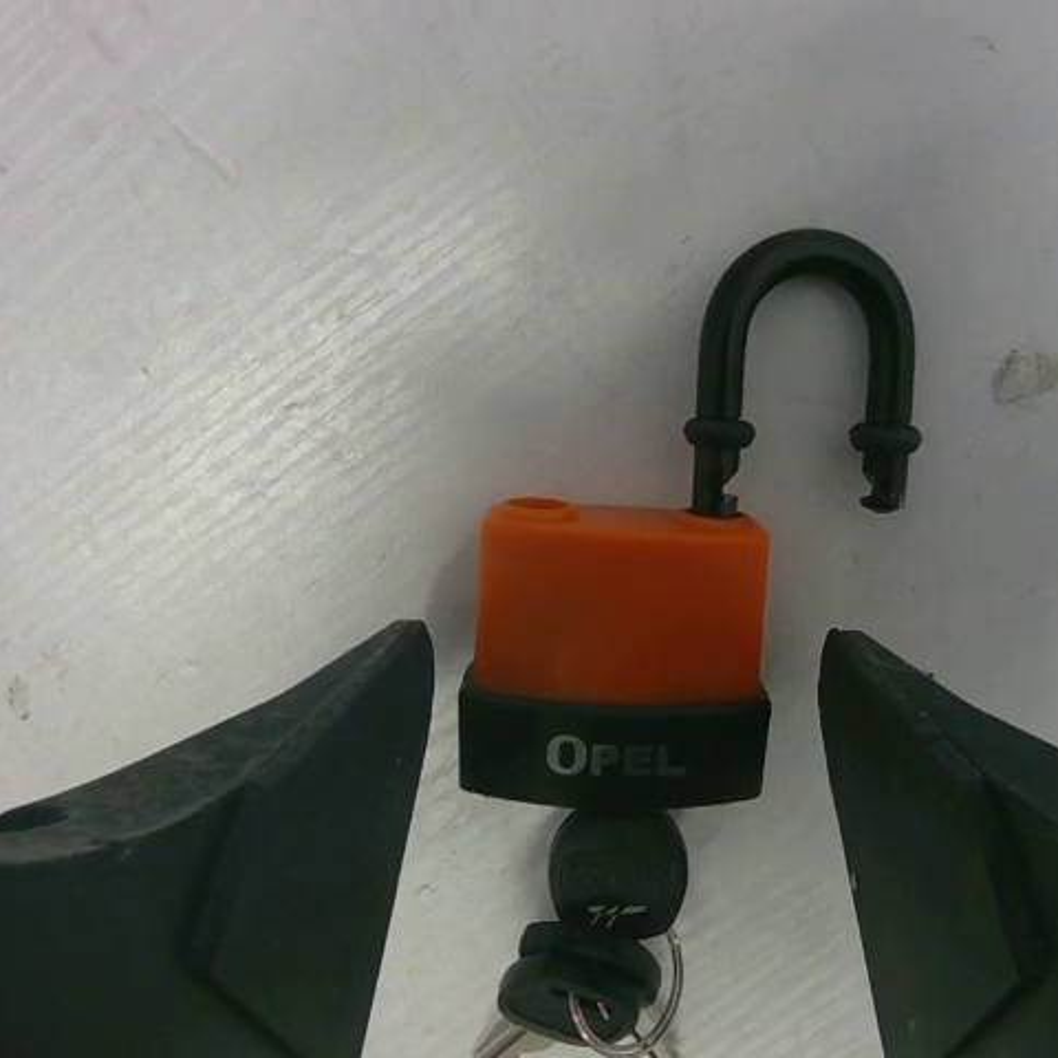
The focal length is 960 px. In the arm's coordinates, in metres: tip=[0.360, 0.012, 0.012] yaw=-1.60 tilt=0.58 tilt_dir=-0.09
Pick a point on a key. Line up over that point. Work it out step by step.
Key: pixel (620, 854)
Where the gripper would land: (624, 644)
Error right in the picture ≈ -0.001 m
Error up in the picture ≈ -0.030 m
Picture right, in the arm's axes = (cos(yaw), sin(yaw)) = (cos(-1.60), sin(-1.60)) = (-0.029, -1.000)
Picture up, in the arm's axes = (-sin(yaw), cos(yaw)) = (1.000, -0.029)
Move = error right * picture right + error up * picture up = -0.001 * (-0.029, -1.000) + (-0.030) * (1.000, -0.029) = (-0.030, 0.002) m
Target = tip + move = (0.360, 0.012) + (-0.030, 0.002) = (0.330, 0.014) m
Distance to move = sqrt((-0.030)^2 + 0.002^2) = 0.030 m
Lined up before moving (within 0.02 m)? 0.030 >= 0.02, so no
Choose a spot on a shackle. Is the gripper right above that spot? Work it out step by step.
Shackle: pixel (827, 254)
Where the gripper would land: (624, 644)
Error right in the picture ≈ 0.029 m
Error up in the picture ≈ 0.058 m
Picture right, in the arm's axes = (cos(yaw), sin(yaw)) = (cos(-1.60), sin(-1.60)) = (-0.029, -1.000)
Picture up, in the arm's axes = (-sin(yaw), cos(yaw)) = (1.000, -0.029)
Move = error right * picture right + error up * picture up = 0.029 * (-0.029, -1.000) + 0.058 * (1.000, -0.029) = (0.057, -0.031) m
Target = tip + move = (0.360, 0.012) + (0.057, -0.031) = (0.417, -0.019) m
Distance to move = sqrt(0.057^2 + (-0.031)^2) = 0.065 m
Lined up (within 0.02 m)? 0.065 >= 0.02, so no
